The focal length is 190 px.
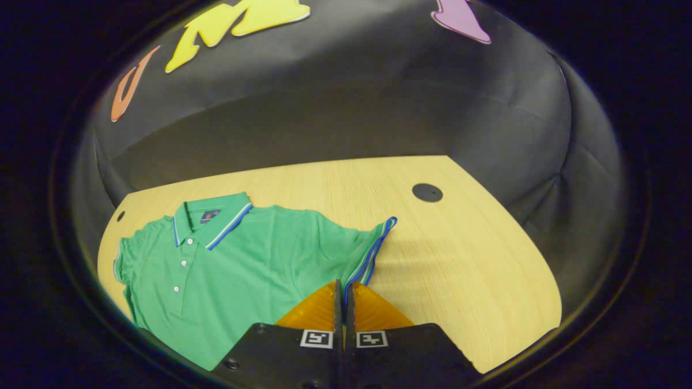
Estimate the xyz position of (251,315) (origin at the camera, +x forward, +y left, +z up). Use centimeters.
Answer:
(12.5, 9.5, -13.5)

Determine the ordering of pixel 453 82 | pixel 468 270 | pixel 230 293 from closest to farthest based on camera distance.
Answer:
pixel 230 293, pixel 468 270, pixel 453 82

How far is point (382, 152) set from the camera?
0.38 m

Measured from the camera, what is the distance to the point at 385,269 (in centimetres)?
18.3

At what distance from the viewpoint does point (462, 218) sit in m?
0.24

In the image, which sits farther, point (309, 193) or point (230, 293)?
point (309, 193)

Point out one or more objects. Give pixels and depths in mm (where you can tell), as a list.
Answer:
- shirt (236,264): 173 mm
- sleeve (374,247)
- table (466,264): 175 mm

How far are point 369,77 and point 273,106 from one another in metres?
0.17

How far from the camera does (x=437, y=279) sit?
167mm

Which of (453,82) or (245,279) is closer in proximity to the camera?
(245,279)

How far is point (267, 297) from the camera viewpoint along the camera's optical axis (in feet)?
0.49

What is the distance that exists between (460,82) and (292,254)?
436 millimetres

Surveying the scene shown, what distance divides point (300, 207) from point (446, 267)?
0.22 m

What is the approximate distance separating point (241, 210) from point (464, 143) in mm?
478

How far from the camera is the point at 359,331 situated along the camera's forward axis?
0.218ft

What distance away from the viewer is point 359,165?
36.3 cm

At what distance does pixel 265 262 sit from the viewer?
0.601ft

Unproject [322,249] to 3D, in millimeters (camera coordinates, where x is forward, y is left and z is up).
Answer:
(207, 27, -73)
